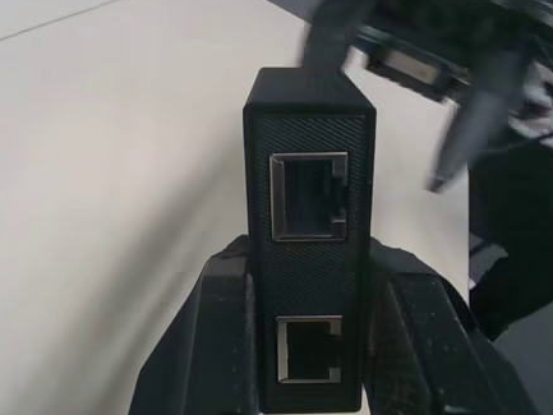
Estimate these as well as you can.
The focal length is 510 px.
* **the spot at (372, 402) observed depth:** 79 millimetres.
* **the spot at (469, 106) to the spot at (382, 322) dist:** 105 millimetres.
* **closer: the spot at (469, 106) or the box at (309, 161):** The box at (309, 161).
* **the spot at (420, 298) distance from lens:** 70 millimetres.
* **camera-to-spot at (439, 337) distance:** 64 millimetres.
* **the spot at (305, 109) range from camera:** 77 millimetres.
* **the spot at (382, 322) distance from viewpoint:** 76 millimetres.
